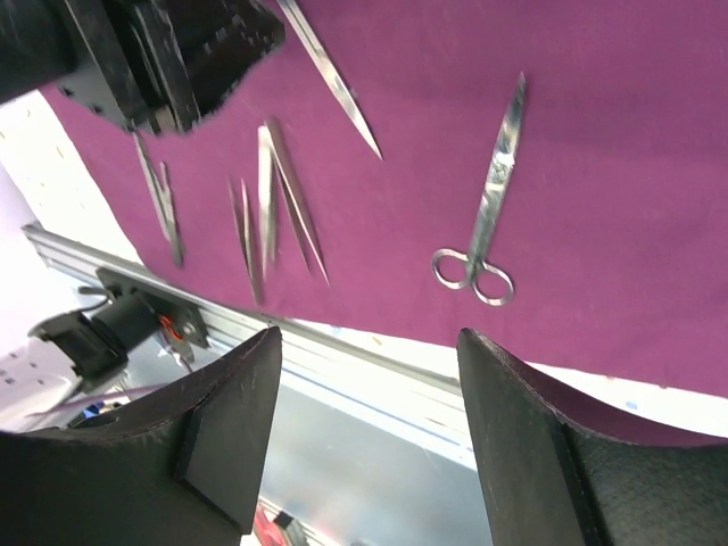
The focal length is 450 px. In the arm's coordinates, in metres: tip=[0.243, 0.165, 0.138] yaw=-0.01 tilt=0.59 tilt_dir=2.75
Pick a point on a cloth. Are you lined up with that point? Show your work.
Cloth: at (610, 245)
Spot straight below the gripper: (497, 187)
Offset right in the image ≈ 0.060 m
Offset up in the image ≈ -0.014 m
Image right, in the arm's axes = (cos(yaw), sin(yaw)) = (cos(-0.01), sin(-0.01)) = (1.000, -0.010)
Image up, in the arm's axes = (-sin(yaw), cos(yaw)) = (0.010, 1.000)
Move = offset right × image right + offset up × image up = 0.060 × (1.000, -0.010) + (-0.014) × (0.010, 1.000) = (0.060, -0.015) m
Goal = tip + move = (0.243, 0.165) + (0.060, -0.015) = (0.303, 0.150) m
Distance to move = √(0.060² + (-0.015)²) = 0.062 m
Lined up (within 0.02 m)? 0.062 ≥ 0.02, so no
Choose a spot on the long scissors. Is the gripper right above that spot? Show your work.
Long scissors: at (506, 145)
Spot straight below the gripper: (497, 187)
Offset right in the image ≈ 0.001 m
Offset up in the image ≈ 0.024 m
Image right, in the arm's axes = (cos(yaw), sin(yaw)) = (cos(-0.01), sin(-0.01)) = (1.000, -0.010)
Image up, in the arm's axes = (-sin(yaw), cos(yaw)) = (0.010, 1.000)
Move = offset right × image right + offset up × image up = 0.001 × (1.000, -0.010) + 0.024 × (0.010, 1.000) = (0.001, 0.024) m
Goal = tip + move = (0.243, 0.165) + (0.001, 0.024) = (0.244, 0.189) m
Distance to move = √(0.001² + 0.024²) = 0.024 m
Lined up (within 0.02 m)? 0.024 ≥ 0.02, so no
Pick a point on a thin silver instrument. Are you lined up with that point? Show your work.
Thin silver instrument: at (324, 63)
Spot straight below the gripper: (497, 187)
Offset right in the image ≈ -0.106 m
Offset up in the image ≈ 0.049 m
Image right, in the arm's axes = (cos(yaw), sin(yaw)) = (cos(-0.01), sin(-0.01)) = (1.000, -0.010)
Image up, in the arm's axes = (-sin(yaw), cos(yaw)) = (0.010, 1.000)
Move = offset right × image right + offset up × image up = -0.106 × (1.000, -0.010) + 0.049 × (0.010, 1.000) = (-0.106, 0.050) m
Goal = tip + move = (0.243, 0.165) + (-0.106, 0.050) = (0.137, 0.215) m
Distance to move = √((-0.106)² + 0.050²) = 0.117 m
Lined up (within 0.02 m)? 0.117 ≥ 0.02, so no
